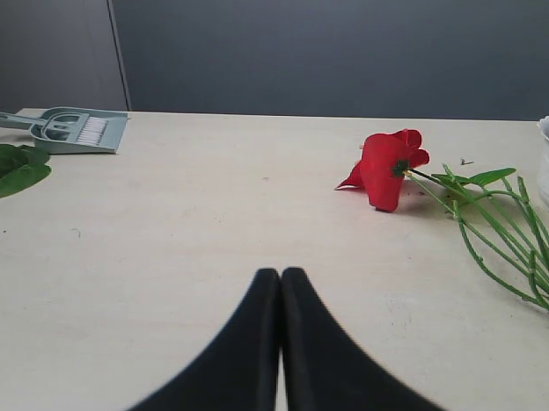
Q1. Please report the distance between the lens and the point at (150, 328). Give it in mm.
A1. 327 mm

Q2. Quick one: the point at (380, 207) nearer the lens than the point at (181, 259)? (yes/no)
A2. No

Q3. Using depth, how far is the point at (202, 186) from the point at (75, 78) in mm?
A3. 592 mm

